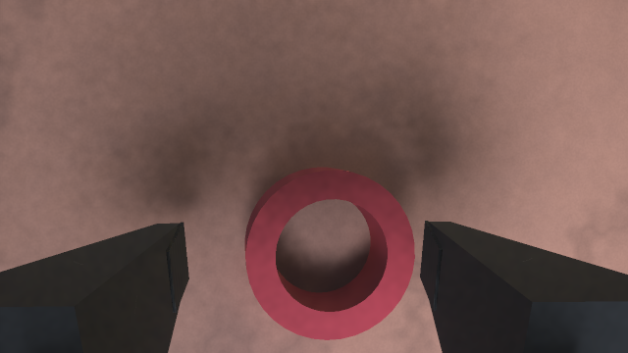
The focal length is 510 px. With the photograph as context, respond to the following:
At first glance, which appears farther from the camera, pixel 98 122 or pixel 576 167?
pixel 576 167

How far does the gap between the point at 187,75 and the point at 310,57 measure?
38 mm

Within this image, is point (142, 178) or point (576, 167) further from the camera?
point (576, 167)

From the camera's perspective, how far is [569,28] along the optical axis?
170 mm

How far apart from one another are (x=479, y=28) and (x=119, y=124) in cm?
11.6

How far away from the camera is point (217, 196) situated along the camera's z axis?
0.514ft

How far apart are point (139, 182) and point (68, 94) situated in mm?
32

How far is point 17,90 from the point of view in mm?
146

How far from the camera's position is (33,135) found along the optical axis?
5.82 inches

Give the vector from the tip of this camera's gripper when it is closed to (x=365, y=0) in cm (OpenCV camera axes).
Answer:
(1.8, -7.4, 2.7)

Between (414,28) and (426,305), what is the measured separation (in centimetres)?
9.0

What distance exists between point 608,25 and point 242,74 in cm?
12.4

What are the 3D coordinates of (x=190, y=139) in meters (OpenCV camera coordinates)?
(-0.037, -0.011, 0.154)

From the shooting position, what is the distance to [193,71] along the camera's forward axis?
153 millimetres

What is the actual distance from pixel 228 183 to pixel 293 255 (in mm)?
30

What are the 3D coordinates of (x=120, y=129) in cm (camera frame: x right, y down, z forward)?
(-5.7, -1.4, 15.1)

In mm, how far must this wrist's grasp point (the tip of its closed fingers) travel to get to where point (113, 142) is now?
66

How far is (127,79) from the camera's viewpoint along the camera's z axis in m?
0.15

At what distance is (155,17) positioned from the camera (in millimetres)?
151

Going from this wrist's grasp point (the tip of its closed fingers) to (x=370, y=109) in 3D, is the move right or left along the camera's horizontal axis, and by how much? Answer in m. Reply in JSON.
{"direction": "right", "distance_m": 0.020}

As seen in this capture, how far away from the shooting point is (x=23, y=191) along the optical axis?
0.15 m

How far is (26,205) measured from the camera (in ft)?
0.49

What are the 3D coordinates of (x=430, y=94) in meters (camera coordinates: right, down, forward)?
(0.037, -0.026, 0.165)
